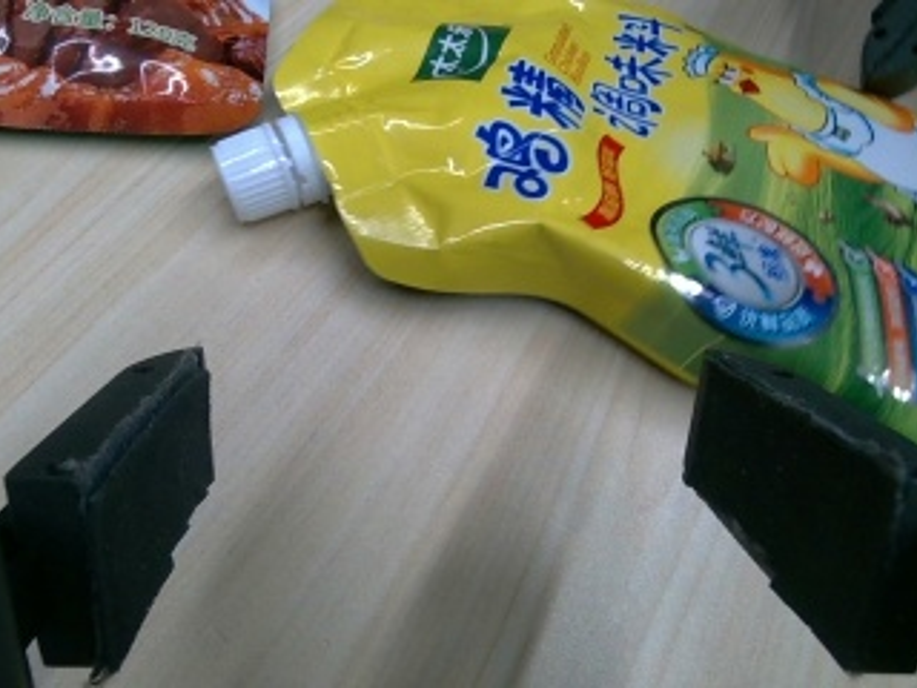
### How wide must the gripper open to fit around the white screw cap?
2.2 centimeters

